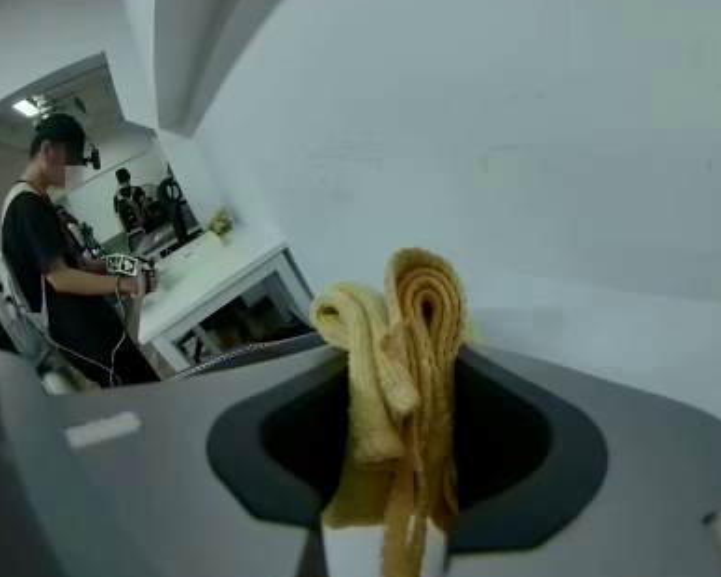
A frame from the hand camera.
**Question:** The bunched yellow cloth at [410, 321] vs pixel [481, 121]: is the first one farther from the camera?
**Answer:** No

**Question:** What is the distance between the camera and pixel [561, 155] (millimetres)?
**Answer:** About 191 mm

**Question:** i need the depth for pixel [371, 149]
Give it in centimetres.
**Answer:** About 38.4 cm

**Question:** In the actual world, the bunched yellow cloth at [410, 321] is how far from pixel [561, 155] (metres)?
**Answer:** About 0.227 m

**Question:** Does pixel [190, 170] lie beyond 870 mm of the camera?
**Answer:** Yes

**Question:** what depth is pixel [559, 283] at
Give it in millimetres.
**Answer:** About 281 mm

